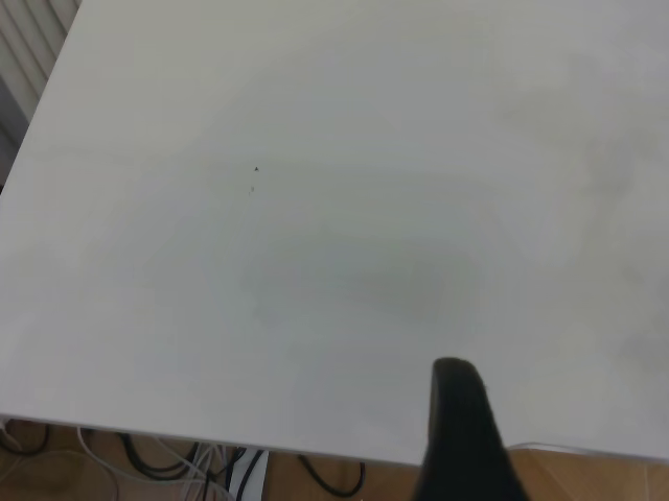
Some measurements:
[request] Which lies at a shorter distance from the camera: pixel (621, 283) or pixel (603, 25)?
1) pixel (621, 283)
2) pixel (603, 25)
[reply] 1)
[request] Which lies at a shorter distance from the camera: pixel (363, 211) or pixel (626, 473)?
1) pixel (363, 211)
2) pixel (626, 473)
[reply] 1)
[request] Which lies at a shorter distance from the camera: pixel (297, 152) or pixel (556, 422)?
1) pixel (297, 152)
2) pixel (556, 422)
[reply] 2)
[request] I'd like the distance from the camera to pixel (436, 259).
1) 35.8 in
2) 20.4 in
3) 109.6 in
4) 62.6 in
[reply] 2)
